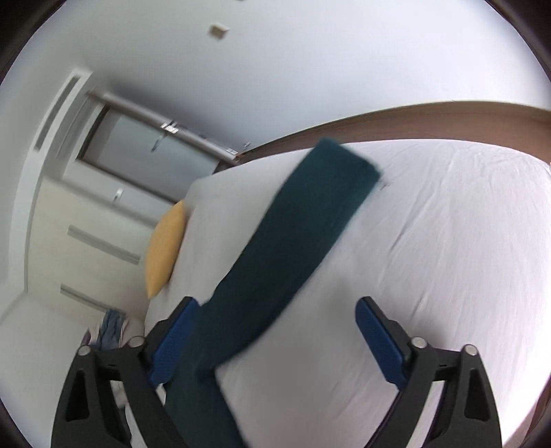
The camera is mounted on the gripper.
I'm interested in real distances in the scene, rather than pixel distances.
Input: Let me check the distance from the spot at pixel (392, 352) to the spot at pixel (133, 267). Roughly is fine. Write numbers in words.
Output: Two hundred ninety-two centimetres
Input: From the spot at pixel (390, 347), how far is the yellow pillow located at (165, 248)? Roughly is fine. Write numbers in words.
Output: Ninety-one centimetres
Input: What's the depth to the spot at pixel (133, 267)? Roughly is fine. Write numbers in words.
Output: Two hundred twenty-nine centimetres
Input: The spot at pixel (135, 257) or the yellow pillow located at (165, 248), which one's closer?
Output: The yellow pillow located at (165, 248)
Input: What's the straight distance from the spot at pixel (99, 276) over to the spot at pixel (149, 207)? Roughly is fine. Write numbers in words.
Output: One hundred twenty-five centimetres
